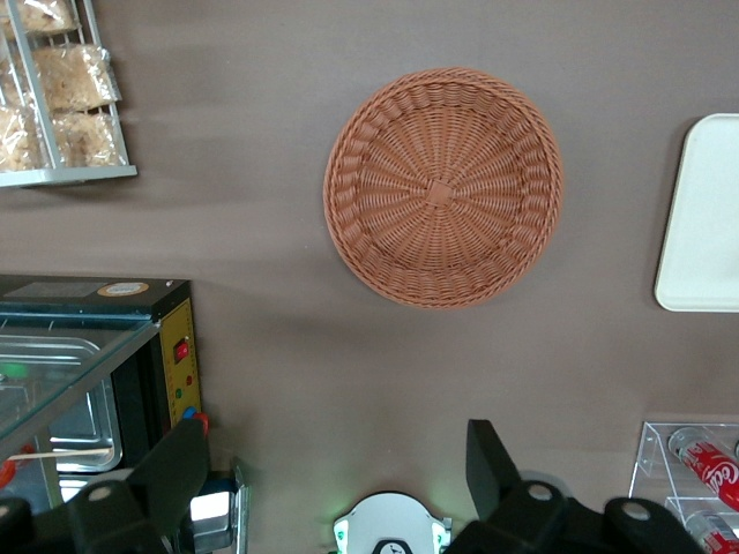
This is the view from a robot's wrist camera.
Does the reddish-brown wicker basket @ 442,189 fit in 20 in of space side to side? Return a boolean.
true
